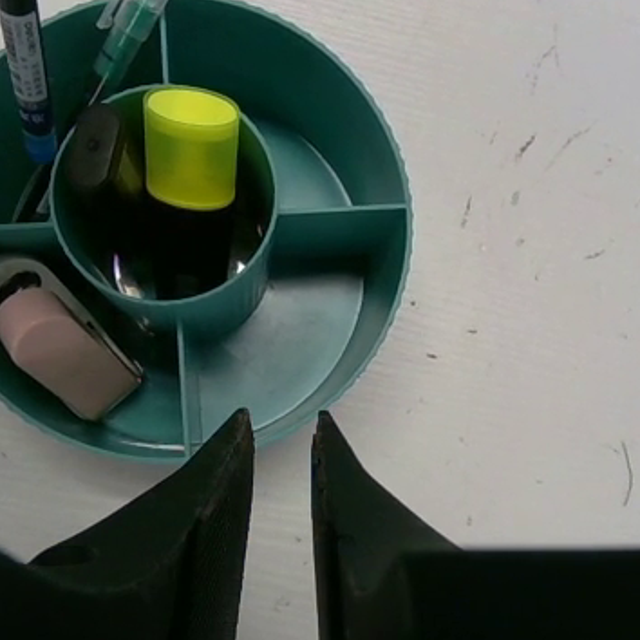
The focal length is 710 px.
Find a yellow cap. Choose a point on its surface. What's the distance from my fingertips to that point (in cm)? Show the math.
Where the fingertips would meet: pixel (281, 427), depth ~ 14.9 cm
Yellow cap: pixel (192, 122), depth ~ 18.6 cm
Forward = object depth - fingertip depth = 18.6 - 14.9 = 3.7 cm
Right of the fingertips ~ -2.5 cm
Down from the fingertips ~ -7.6 cm
Total distance = sqrt(forward**2 + right**2 + down**2) = sqrt(3.7**2 + (-2.5)**2 + (-7.6)**2) = 8.8 cm
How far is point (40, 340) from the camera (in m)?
0.212
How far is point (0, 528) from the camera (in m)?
0.288
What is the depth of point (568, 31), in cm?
34.0
